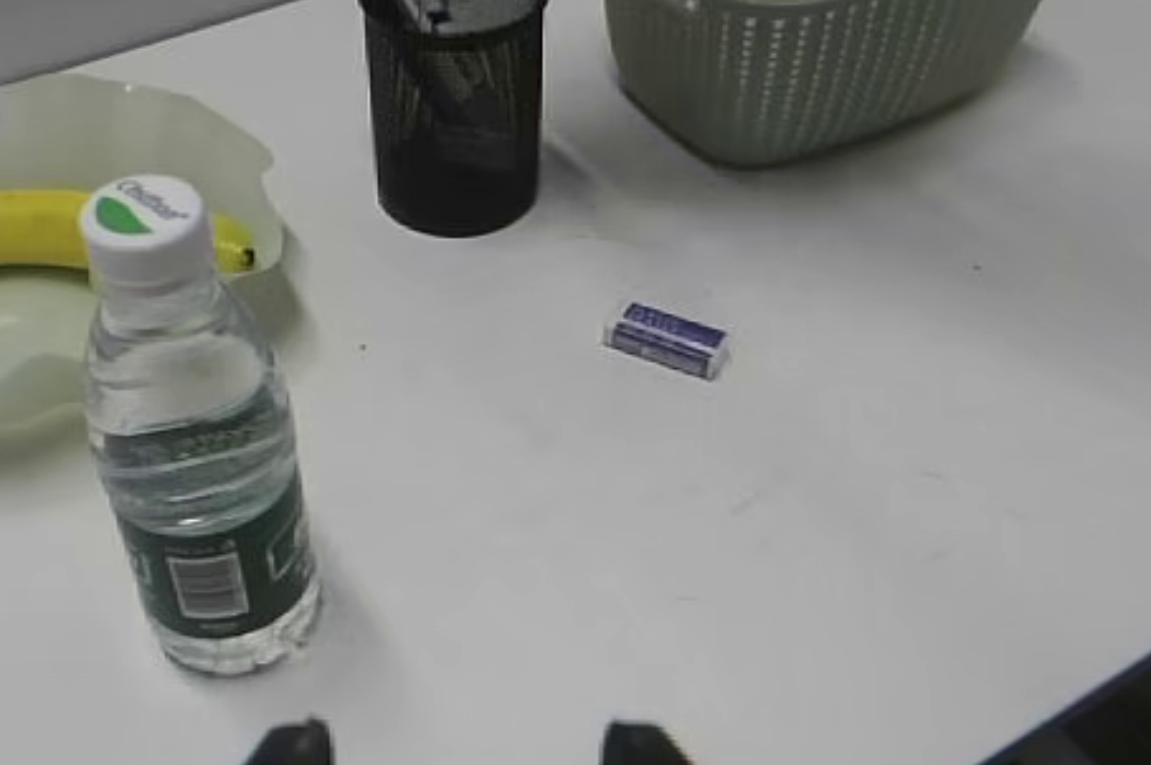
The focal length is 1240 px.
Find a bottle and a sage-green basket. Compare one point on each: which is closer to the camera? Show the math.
Bottle: at (188, 416), depth ~ 32.8 cm
Sage-green basket: at (774, 36), depth ~ 53.8 cm
Depths: 32.8 < 53.8
Closer: bottle
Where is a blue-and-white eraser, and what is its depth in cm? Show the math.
Position in the image: (645, 333)
Opposite edges: (611, 320), (726, 359)
Apparent size = sqrt((726 - 611)**2 + (359 - 320)**2) = 121 px
Physical size ~ 5.0 cm
Depth = focal length * physical size / apparent size = 1240 * 5.0 / 121 = 51.2 cm
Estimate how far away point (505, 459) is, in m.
0.481
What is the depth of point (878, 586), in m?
0.436
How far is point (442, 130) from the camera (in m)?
0.539
